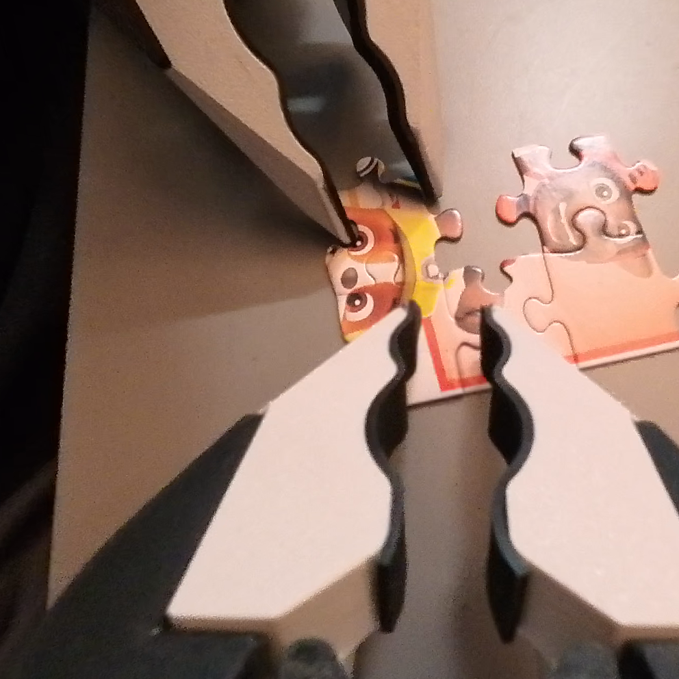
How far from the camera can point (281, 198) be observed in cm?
19.4

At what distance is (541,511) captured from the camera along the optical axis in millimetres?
72

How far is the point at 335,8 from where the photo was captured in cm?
21.8

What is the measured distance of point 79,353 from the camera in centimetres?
19.2

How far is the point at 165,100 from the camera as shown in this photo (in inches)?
8.66

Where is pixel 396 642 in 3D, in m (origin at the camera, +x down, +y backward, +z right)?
(0.079, -0.140, 0.016)

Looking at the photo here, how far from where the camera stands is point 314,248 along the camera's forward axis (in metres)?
0.185

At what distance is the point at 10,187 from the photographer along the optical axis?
24.4 cm

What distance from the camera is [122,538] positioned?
80 millimetres

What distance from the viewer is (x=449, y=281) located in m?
0.170
